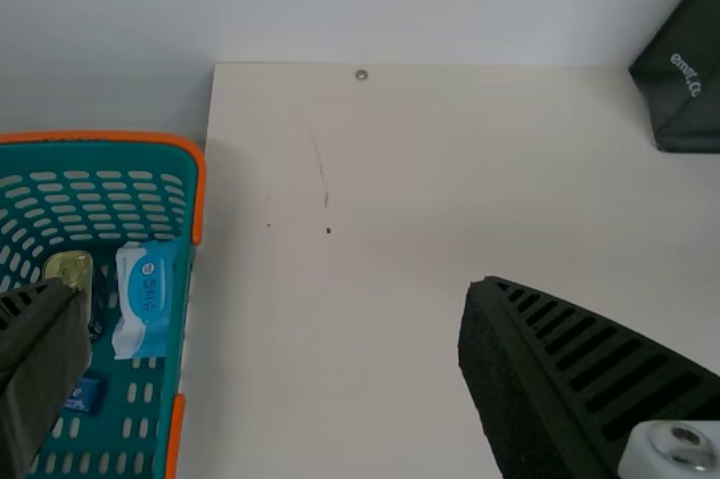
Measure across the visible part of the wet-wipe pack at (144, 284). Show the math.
Physical span: about 12.9 cm
Edges: (141, 357), (147, 243)
Span in pixels = sqrt((147 - 141)^2 + (357 - 243)^2) = 114 px
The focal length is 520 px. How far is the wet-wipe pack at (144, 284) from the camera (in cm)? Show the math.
Distance = focal length * physical span / span in pixels = 520 * 12.9 / 114 = 58.8 cm
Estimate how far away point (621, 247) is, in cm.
50.0
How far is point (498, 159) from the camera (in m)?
0.547
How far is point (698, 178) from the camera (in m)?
0.537
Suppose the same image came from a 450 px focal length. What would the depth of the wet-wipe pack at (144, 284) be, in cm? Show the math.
Distance = focal length * physical span / span in pixels = 450 * 12.9 / 114 = 50.9 cm
